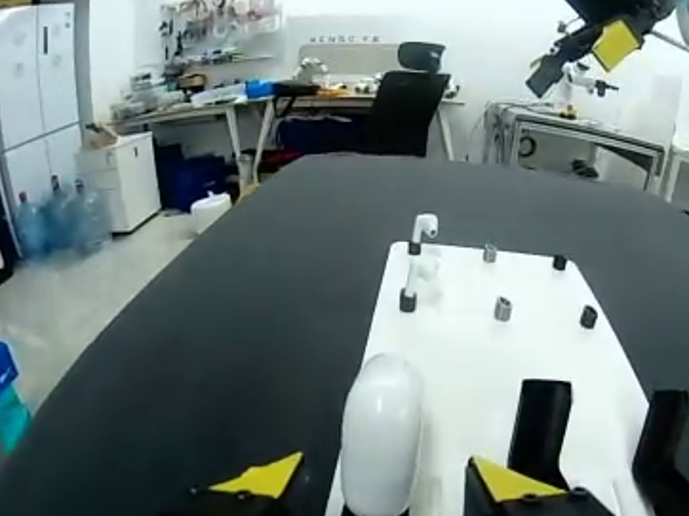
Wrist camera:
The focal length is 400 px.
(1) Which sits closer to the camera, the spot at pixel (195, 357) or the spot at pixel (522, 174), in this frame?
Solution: spot at pixel (195, 357)
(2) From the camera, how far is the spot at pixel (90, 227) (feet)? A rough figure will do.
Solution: 7
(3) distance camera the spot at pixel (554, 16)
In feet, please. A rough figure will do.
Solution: 8
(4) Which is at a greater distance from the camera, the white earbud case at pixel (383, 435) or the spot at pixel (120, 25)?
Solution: spot at pixel (120, 25)
